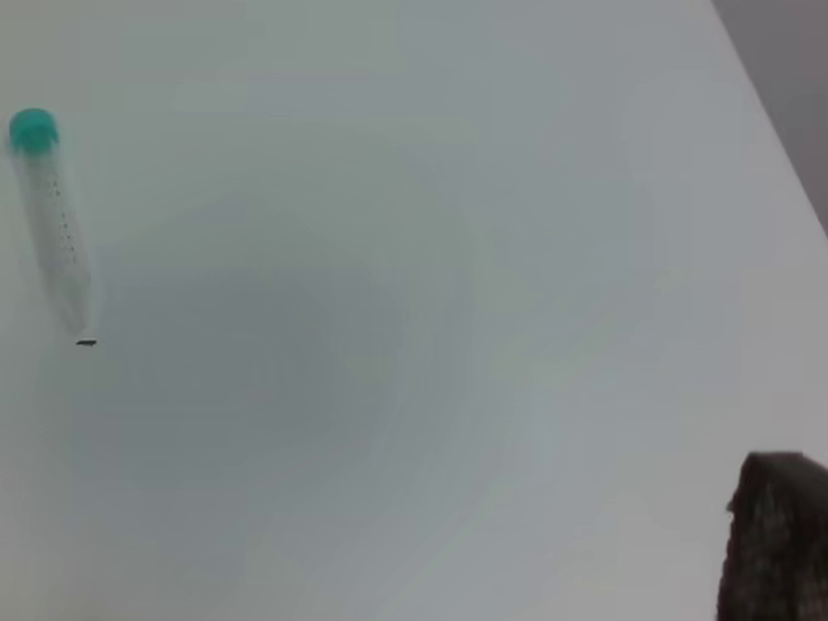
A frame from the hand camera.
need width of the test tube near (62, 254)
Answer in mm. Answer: 20 millimeters.
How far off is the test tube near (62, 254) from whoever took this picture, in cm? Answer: 48.3 centimeters.
